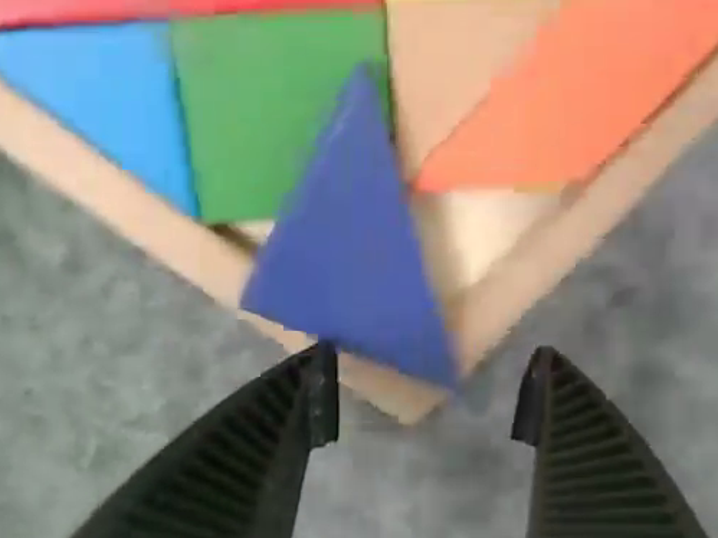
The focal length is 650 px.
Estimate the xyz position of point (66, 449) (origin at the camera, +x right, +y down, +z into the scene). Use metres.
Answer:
(-0.064, 0.039, 0.146)

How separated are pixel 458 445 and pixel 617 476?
65mm

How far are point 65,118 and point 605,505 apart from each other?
0.11 meters

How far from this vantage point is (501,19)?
4.68 inches

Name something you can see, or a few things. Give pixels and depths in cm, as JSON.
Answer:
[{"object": "dark-blue triangle", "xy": [347, 248], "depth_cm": 12.3}]

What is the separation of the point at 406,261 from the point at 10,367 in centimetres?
8.5

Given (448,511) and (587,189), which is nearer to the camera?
(587,189)

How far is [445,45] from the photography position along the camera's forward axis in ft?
0.39

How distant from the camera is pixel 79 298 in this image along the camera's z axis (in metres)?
0.13

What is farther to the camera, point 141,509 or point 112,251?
point 112,251

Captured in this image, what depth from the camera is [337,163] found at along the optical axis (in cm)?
11.7

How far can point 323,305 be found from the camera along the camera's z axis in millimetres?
127

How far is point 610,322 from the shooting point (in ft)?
0.48

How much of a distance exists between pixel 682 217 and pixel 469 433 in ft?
0.22

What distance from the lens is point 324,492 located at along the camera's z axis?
0.508 ft

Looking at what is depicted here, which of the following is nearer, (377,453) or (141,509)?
(141,509)

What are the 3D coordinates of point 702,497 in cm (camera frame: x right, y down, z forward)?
(8.9, 5.9, 16.5)

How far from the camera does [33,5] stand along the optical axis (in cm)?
11.1
